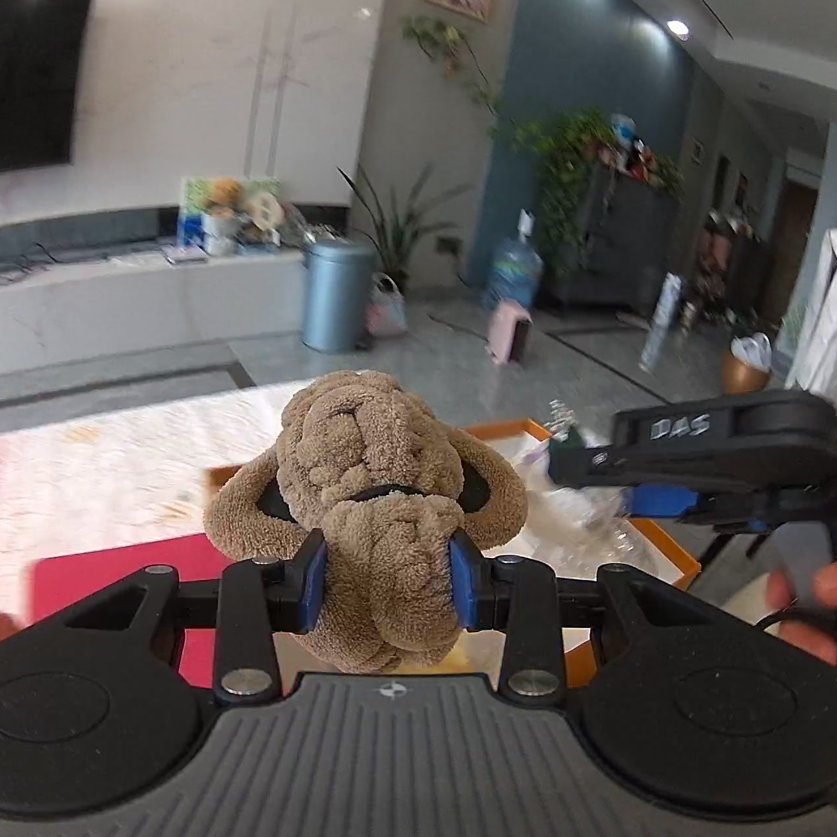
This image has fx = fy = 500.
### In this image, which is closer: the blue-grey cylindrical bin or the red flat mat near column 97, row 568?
red flat mat

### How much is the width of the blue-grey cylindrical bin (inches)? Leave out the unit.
9.6

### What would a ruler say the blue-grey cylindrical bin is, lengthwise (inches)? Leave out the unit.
16.7

